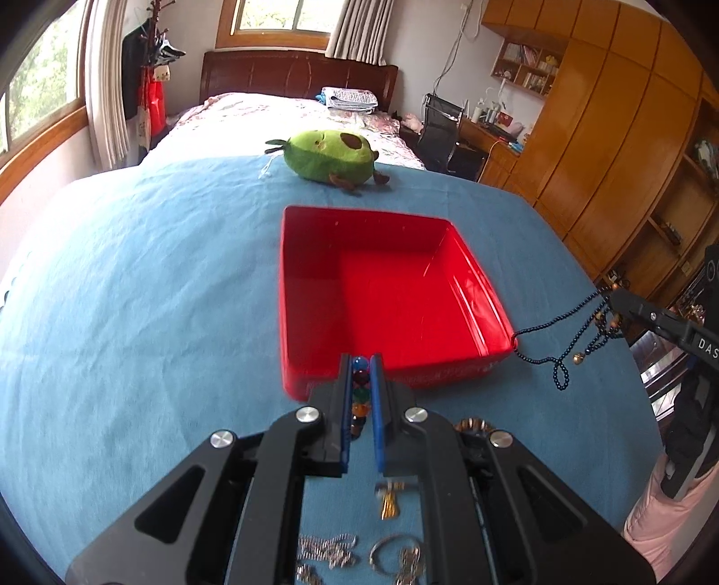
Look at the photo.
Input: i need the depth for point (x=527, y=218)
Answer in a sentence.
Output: From the viewpoint of this photo, point (x=527, y=218) is 688 mm away.
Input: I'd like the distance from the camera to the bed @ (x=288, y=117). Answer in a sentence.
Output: Judging by eye, the bed @ (x=288, y=117) is 1676 mm from the camera.
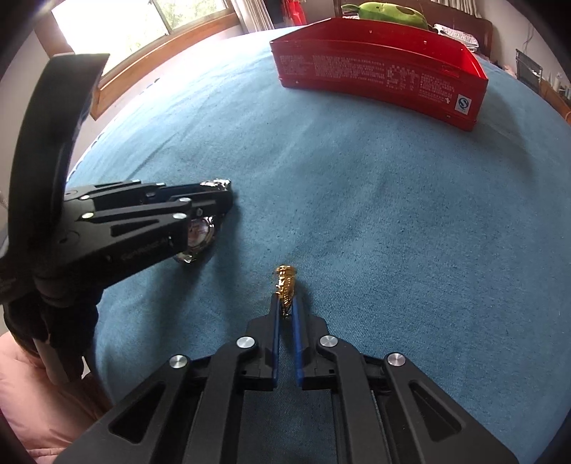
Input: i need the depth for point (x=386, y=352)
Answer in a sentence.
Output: From the viewpoint of this photo, point (x=386, y=352) is 101 mm away.
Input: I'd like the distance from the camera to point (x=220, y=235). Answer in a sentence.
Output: Judging by eye, point (x=220, y=235) is 157 mm from the camera.
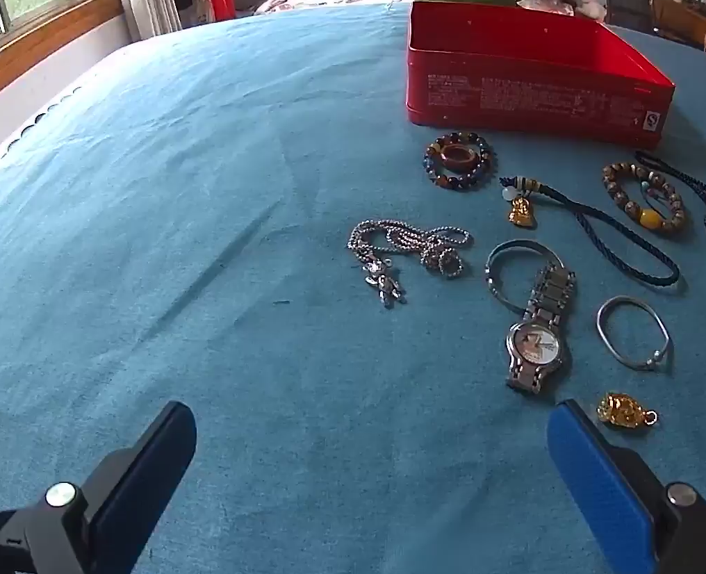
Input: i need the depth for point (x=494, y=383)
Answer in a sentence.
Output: From the viewpoint of this photo, point (x=494, y=383) is 190 mm away.
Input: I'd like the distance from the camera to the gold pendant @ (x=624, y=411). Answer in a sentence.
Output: Judging by eye, the gold pendant @ (x=624, y=411) is 166 mm from the camera.
